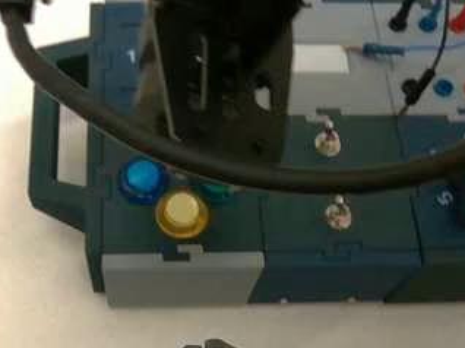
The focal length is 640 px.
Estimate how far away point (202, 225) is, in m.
0.394
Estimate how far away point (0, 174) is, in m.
0.501
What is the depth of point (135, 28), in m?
0.450
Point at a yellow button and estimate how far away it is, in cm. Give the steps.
Location: (183, 215)
Edge pixels: (163, 197), (199, 233)
Size in pixels = √((199 - 163)² + (233 - 197)²) = 51 px
Real size ≈ 3.2 cm
Depth = focal length · real size / size in pixels = 640 · 3.2 / 51 = 40.2 cm
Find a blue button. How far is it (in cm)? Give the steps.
Location: (144, 176)
Edge pixels: (119, 181), (167, 181)
Size in pixels = 167 - 119 = 48 px
Real size ≈ 3.0 cm
Depth = focal length · real size / size in pixels = 640 · 3.0 / 48 = 40.0 cm
